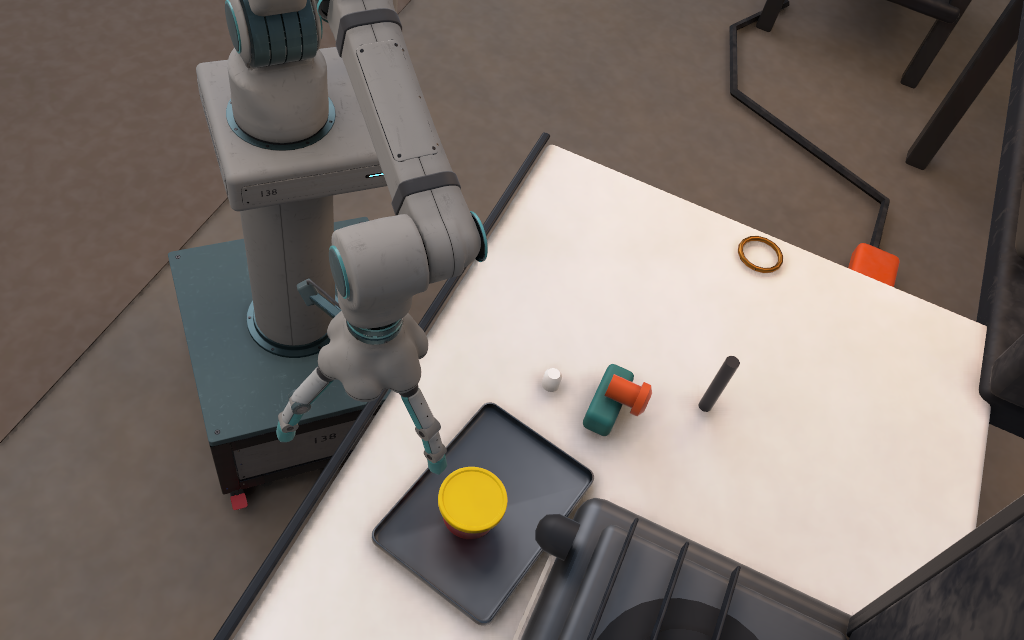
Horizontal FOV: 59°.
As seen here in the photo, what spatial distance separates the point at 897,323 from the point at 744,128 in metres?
1.571

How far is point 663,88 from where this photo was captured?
10.146 feet

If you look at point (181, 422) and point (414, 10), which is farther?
point (414, 10)

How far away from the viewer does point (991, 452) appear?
7.898ft

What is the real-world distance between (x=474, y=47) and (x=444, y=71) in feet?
0.561

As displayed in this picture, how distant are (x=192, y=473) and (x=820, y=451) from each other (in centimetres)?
136.9

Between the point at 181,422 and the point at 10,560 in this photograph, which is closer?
the point at 10,560

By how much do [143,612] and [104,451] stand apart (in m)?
0.394

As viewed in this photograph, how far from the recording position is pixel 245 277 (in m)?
2.020

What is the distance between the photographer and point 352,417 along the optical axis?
74.92 inches

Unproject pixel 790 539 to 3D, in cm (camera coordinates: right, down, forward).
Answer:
(40.8, 32.1, 132.8)

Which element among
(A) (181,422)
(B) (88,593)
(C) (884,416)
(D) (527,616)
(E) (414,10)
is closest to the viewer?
(D) (527,616)

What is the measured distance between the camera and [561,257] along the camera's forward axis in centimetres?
158.0

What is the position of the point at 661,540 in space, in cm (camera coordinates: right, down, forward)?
(20.1, 29.7, 122.1)

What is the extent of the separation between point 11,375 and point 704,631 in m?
1.743

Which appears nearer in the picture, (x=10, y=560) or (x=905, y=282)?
(x=10, y=560)

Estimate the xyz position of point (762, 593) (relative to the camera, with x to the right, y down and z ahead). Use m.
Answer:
(0.331, 0.361, 1.198)

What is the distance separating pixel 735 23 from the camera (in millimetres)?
3318

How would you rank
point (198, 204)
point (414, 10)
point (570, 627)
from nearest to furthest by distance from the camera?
point (570, 627) → point (198, 204) → point (414, 10)

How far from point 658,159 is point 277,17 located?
5.874 feet

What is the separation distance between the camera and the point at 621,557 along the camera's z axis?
3.706 ft

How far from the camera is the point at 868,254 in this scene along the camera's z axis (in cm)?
264.4

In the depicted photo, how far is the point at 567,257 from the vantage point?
5.189 feet
